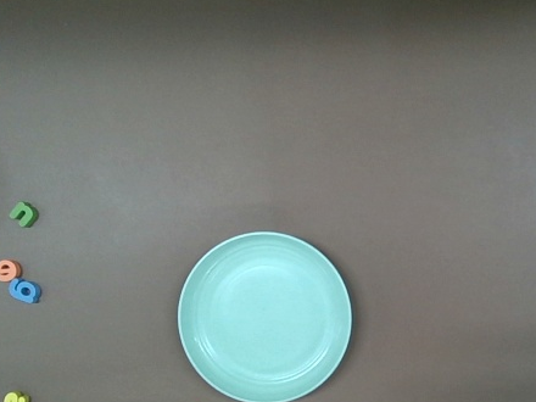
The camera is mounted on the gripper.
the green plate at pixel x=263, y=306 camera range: 559 mm
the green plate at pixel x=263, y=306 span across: 199 mm
